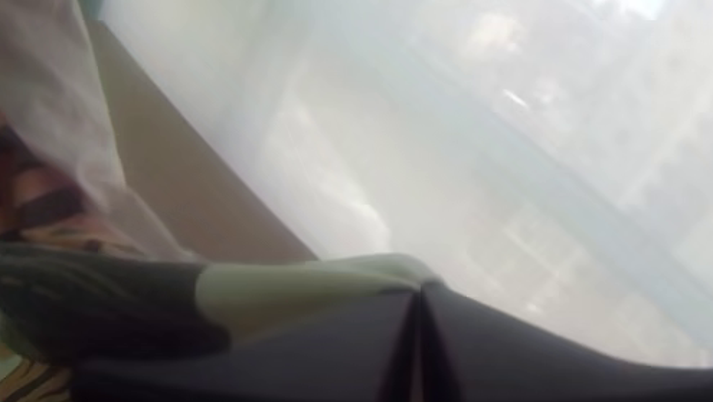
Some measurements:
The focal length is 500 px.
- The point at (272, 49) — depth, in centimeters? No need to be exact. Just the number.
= 88
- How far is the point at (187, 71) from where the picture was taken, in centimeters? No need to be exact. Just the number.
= 104
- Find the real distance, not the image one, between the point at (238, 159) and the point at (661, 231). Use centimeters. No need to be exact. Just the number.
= 80
